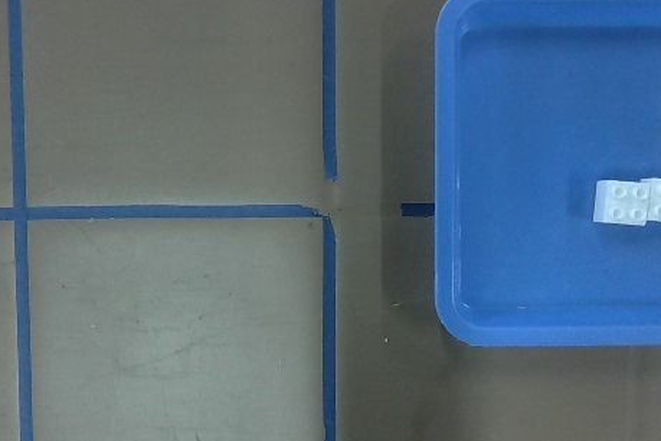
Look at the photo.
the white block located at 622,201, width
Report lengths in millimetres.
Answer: I'd put it at 36 mm.
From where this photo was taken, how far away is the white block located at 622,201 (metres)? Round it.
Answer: Around 0.50 m.
